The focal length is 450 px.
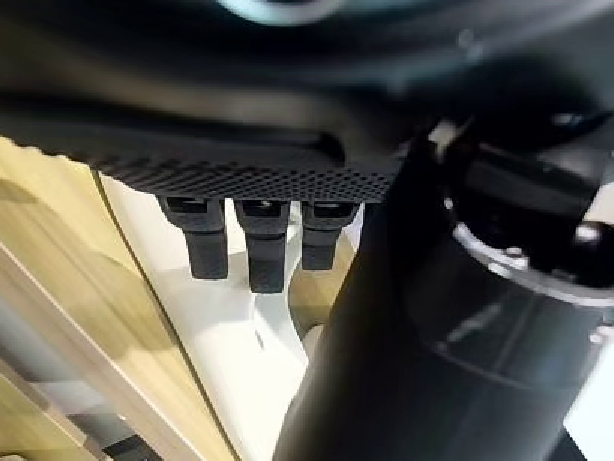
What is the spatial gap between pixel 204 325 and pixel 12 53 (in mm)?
164

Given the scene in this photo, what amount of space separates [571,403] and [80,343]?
0.148m

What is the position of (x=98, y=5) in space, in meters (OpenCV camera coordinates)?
(-0.019, -0.020, 0.044)

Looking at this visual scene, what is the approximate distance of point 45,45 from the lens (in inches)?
1.87

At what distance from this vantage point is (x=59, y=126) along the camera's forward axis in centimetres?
5.6

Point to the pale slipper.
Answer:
(248, 361)

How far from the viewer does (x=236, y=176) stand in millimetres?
74

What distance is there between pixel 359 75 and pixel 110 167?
44 mm

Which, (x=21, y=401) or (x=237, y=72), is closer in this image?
(x=237, y=72)

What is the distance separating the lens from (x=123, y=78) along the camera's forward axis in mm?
50

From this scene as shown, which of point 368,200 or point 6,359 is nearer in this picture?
point 368,200

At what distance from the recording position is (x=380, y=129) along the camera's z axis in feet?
0.183

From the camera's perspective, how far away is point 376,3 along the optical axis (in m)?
0.045

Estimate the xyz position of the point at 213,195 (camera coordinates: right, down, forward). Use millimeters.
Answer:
(-18, -6, 87)

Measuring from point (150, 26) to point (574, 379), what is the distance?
0.059m

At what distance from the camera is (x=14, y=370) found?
16.47 inches

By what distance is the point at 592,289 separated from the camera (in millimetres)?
49

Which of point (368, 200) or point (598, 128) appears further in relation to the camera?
point (368, 200)
